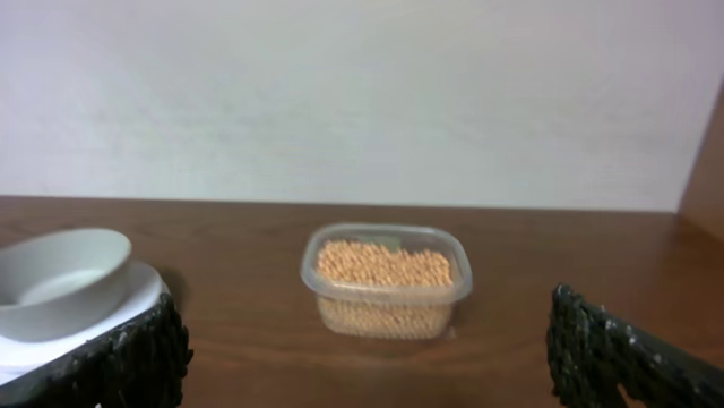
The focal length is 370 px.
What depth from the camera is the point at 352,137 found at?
604 millimetres

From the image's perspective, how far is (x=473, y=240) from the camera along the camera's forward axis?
0.54 m

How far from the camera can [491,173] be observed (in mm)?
628

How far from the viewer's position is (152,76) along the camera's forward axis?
566 mm

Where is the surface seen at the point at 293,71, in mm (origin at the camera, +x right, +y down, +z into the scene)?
(-99, -199, 563)

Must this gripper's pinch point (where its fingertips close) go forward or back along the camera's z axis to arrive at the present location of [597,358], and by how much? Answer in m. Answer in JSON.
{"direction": "back", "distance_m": 0.025}

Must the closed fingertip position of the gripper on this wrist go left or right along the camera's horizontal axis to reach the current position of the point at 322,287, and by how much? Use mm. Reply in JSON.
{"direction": "left", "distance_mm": 31}

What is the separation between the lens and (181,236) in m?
0.54

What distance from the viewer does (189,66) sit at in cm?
56.0

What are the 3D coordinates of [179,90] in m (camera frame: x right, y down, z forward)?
(-0.281, -0.176, 0.574)

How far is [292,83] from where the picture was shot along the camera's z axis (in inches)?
22.43

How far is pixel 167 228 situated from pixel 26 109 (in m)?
0.31

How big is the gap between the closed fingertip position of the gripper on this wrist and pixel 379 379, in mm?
253

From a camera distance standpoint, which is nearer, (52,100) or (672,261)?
(672,261)

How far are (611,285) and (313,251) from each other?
14.29 inches

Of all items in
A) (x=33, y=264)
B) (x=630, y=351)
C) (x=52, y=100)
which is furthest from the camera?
(x=52, y=100)

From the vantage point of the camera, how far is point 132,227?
564 millimetres

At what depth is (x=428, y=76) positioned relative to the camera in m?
0.57

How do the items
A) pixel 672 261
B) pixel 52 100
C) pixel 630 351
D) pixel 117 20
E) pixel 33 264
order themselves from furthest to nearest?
1. pixel 52 100
2. pixel 117 20
3. pixel 672 261
4. pixel 33 264
5. pixel 630 351

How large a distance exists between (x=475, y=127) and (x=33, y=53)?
69.6 centimetres

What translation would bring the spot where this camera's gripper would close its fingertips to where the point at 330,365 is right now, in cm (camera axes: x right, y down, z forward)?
(-2.5, 11.3, 23.6)

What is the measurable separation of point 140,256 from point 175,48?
31.2 centimetres

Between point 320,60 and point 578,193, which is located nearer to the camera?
point 320,60

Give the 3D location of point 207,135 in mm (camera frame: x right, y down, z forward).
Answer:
(-248, -109, 602)

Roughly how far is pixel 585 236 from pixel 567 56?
0.28 m

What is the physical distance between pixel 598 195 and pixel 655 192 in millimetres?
99
